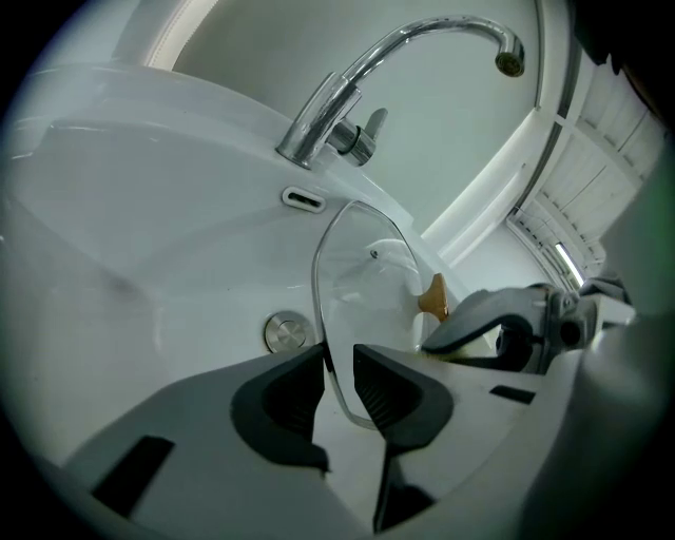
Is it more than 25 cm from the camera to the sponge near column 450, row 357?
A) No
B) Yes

A

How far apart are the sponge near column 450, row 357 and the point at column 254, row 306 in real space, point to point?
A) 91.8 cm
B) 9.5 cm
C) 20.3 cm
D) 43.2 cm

C

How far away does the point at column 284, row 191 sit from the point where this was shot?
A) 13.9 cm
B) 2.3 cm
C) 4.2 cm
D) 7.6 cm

A

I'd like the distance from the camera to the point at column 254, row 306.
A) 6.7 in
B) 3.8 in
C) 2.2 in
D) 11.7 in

A

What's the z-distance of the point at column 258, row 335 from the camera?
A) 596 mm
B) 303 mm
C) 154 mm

C

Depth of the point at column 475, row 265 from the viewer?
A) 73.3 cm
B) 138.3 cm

B

